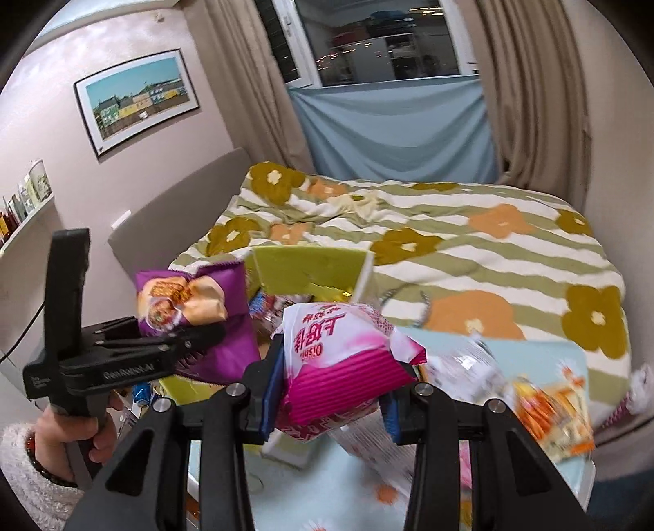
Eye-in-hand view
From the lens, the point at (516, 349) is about 30 centimeters away.
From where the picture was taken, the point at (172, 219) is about 112 centimeters away.
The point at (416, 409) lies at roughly 7 centimeters from the camera.
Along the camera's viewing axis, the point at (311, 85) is 122 centimeters out.
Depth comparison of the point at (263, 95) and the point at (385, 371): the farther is the point at (263, 95).
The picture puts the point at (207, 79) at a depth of 115 centimeters.
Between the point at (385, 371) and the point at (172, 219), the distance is 138 centimeters.
